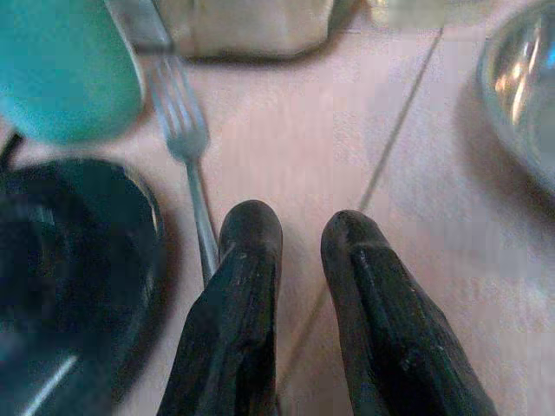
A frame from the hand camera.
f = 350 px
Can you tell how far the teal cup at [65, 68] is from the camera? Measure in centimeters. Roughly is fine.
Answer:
16 cm
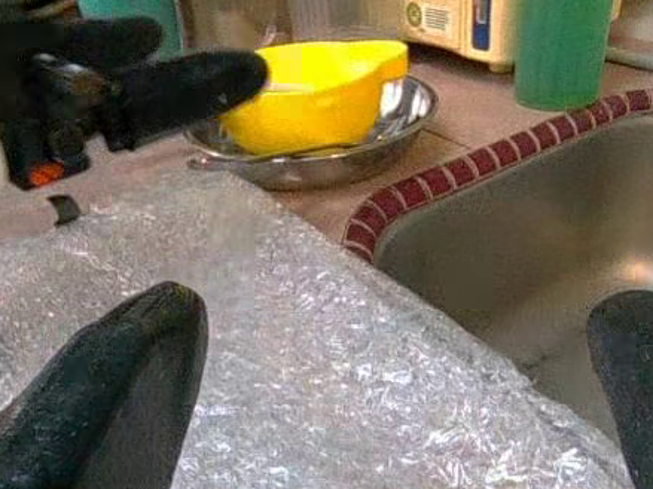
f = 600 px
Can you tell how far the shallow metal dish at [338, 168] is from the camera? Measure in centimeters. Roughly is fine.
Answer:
34 cm
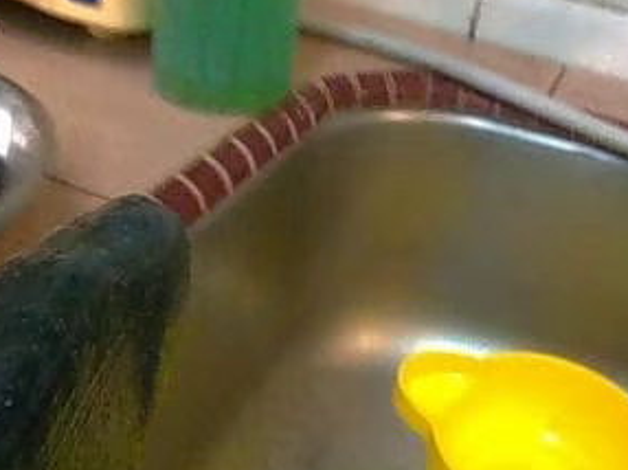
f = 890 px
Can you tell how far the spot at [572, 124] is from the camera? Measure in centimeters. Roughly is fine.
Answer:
40 cm
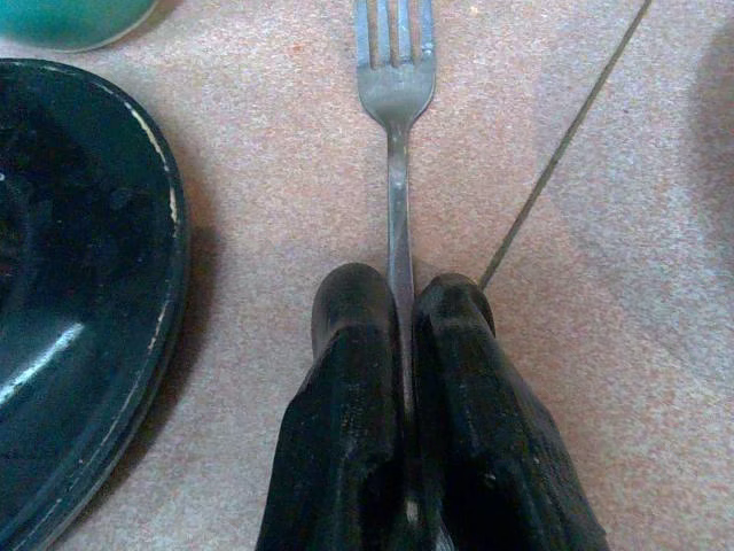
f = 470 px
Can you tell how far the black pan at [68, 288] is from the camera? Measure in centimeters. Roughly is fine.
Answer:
11 cm
